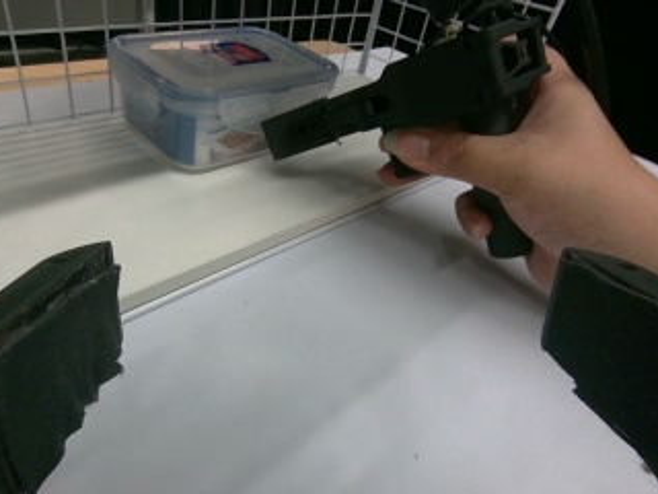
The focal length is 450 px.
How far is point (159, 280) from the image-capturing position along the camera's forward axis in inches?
7.35

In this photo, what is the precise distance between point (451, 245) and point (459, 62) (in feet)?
0.404

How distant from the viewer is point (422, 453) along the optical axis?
17.0cm

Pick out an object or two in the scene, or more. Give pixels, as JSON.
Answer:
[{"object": "clear plastic food box", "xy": [214, 93]}]

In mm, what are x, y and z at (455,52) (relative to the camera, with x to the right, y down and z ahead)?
(50, -78, 183)

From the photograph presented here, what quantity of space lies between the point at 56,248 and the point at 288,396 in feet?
0.393

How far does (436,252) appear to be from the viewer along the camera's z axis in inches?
10.73

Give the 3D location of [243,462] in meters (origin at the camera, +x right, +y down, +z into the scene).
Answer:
(-0.030, 0.074, 0.151)

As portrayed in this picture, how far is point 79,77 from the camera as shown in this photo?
332 millimetres

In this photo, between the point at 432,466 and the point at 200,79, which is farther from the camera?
the point at 200,79

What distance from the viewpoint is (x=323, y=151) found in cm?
30.9

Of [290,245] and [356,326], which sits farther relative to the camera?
[290,245]

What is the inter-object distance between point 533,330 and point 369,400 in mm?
105

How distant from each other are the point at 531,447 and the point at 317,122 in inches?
6.94

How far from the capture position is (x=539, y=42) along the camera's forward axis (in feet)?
0.612

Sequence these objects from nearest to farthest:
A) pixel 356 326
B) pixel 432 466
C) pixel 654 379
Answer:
pixel 654 379 < pixel 432 466 < pixel 356 326

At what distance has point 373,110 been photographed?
20.7 cm

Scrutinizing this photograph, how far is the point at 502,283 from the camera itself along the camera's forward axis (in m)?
0.263
